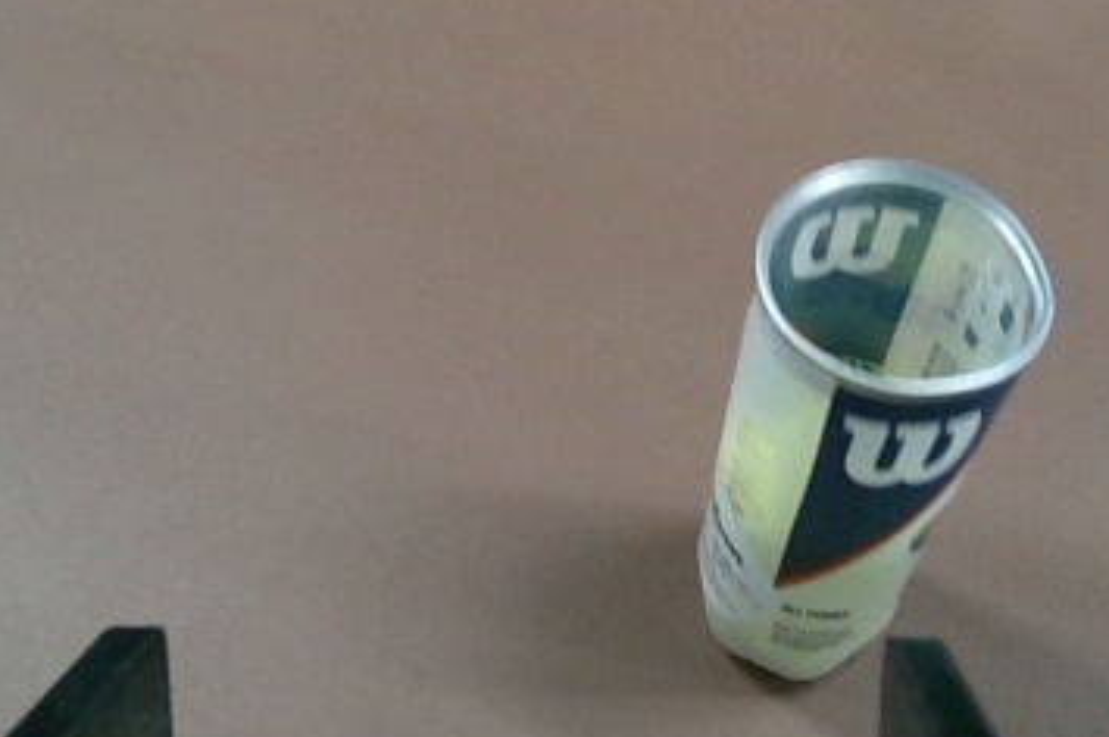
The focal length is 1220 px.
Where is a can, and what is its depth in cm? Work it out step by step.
Pixel: (901, 288)
Edges: (742, 357), (961, 478)
Apparent size = √((961 − 742)² + (478 − 357)²) = 250 px
True size ≈ 7.0 cm
Depth = focal length × true size / apparent size = 1220 × 7.0 / 250 = 34.2 cm
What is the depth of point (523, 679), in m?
0.452
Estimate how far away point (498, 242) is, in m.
0.584
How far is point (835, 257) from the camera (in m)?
0.349
